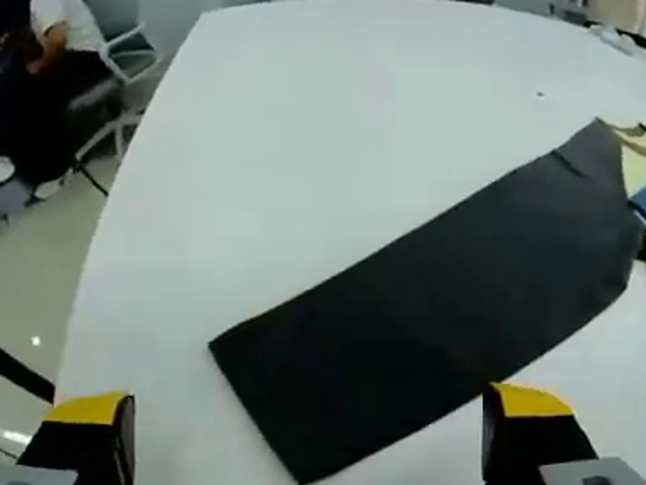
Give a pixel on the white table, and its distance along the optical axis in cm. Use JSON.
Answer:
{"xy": [312, 152], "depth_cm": 28.3}

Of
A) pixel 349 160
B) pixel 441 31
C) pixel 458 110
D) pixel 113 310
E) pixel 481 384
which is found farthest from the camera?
pixel 441 31

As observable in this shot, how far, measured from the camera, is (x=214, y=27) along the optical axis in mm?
590

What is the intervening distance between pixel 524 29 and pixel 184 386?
0.912m

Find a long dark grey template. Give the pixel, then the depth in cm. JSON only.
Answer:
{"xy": [429, 312], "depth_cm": 18.5}

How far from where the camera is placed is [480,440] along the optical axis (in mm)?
138

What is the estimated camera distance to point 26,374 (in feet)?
1.113

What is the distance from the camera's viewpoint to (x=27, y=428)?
742mm

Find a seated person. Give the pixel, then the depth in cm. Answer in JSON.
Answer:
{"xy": [51, 42], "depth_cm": 97.4}

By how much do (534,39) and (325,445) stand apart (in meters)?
0.808

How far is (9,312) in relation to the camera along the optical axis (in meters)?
0.991

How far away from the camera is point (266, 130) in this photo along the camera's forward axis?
309 millimetres

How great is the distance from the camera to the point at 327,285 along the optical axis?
19.9cm

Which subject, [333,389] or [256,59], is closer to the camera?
[333,389]

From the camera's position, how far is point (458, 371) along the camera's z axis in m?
0.162

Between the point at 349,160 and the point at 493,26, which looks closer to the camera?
the point at 349,160

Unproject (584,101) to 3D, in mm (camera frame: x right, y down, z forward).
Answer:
(373, -193, 374)

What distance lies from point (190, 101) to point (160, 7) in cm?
190.5

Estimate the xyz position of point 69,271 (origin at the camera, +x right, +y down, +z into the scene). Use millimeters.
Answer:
(-976, 120, 1128)

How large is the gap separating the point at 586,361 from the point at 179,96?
457 millimetres
